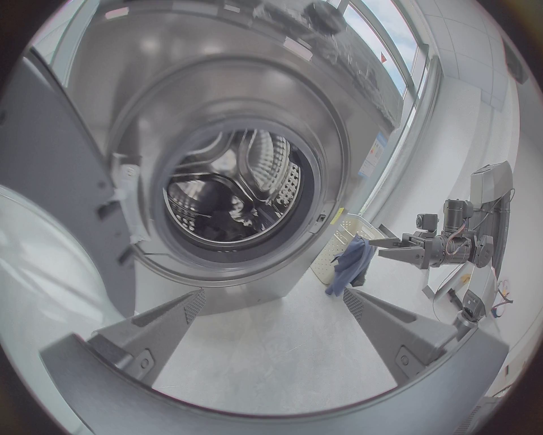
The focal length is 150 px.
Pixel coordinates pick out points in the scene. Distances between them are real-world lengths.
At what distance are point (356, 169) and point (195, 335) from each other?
69.7 centimetres

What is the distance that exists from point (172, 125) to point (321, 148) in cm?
23.1

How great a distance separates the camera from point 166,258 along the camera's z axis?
249 millimetres

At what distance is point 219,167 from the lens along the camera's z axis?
465 mm

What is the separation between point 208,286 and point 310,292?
574mm

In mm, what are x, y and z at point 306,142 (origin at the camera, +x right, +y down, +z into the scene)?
(56, -119, 217)

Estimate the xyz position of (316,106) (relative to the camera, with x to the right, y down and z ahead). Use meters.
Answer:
(0.068, -0.166, 0.184)

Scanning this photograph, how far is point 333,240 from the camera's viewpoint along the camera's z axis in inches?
28.57

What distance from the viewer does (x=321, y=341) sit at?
50.1cm

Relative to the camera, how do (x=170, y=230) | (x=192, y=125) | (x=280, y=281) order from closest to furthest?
(x=192, y=125) → (x=170, y=230) → (x=280, y=281)

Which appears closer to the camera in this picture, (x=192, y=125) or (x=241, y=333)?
(x=192, y=125)

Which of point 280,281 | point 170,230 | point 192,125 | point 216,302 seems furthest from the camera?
point 280,281

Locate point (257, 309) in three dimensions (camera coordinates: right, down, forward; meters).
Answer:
(-0.059, 0.392, 0.561)

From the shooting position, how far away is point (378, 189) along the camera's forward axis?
168.5cm

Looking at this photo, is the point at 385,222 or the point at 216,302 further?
the point at 385,222

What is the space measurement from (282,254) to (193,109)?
0.365m

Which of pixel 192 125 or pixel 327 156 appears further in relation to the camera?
pixel 327 156

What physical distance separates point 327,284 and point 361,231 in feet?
1.440

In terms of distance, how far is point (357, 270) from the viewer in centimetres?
60.8

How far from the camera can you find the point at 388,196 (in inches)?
66.74

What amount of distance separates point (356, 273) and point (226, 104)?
2.563ft

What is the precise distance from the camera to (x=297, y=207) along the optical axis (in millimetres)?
362

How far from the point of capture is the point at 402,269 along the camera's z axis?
50.42 inches
